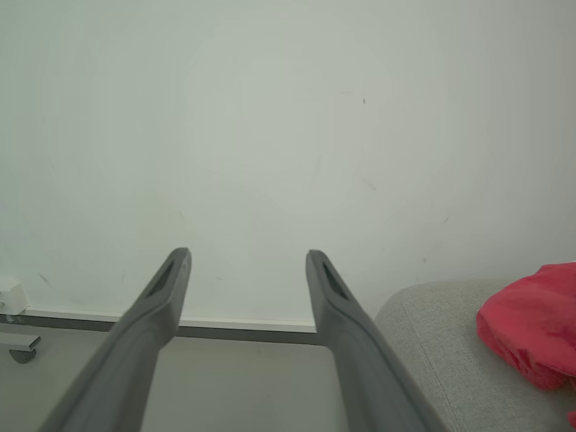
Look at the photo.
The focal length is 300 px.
Operator: What distance separates pixel (264, 152) from the camera?
1: 63.0 centimetres
2: 35.8 centimetres
Robot: 1
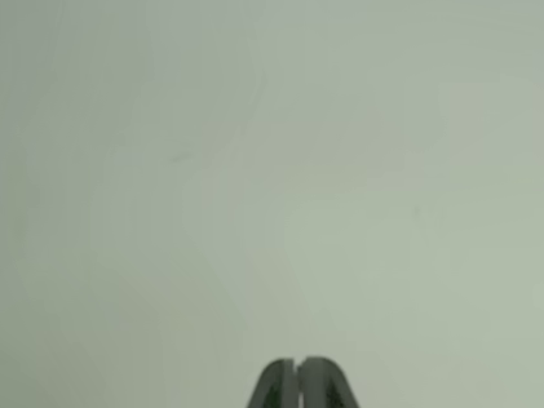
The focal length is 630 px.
Operator: What distance separates pixel (194, 31) from the camera?
1: 60.7 centimetres
2: 28.5 centimetres
Robot: 1
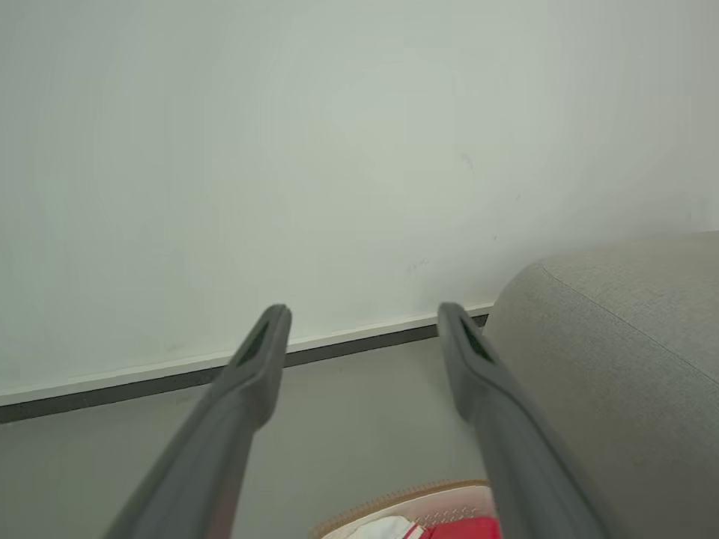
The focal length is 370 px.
Operator: What distance separates pixel (714, 303) from the camera?
1: 44.1 centimetres
2: 108.8 centimetres
3: 69.3 centimetres
4: 28.1 centimetres
Robot: 1
